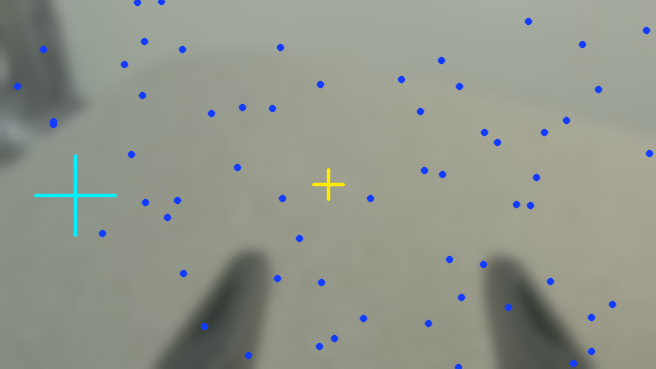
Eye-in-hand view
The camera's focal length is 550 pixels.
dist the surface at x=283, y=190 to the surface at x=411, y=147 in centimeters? 10.0 centimetres.
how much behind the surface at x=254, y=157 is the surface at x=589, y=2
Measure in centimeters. 29.8 centimetres.
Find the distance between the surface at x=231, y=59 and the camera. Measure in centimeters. 47.1 centimetres.
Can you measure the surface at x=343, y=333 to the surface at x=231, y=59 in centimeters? 29.5 centimetres.
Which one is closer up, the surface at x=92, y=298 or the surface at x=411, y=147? The surface at x=92, y=298.
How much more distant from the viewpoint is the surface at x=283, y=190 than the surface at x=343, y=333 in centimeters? 7.9 centimetres.
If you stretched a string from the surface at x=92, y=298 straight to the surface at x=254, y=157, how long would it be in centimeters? 13.4 centimetres.
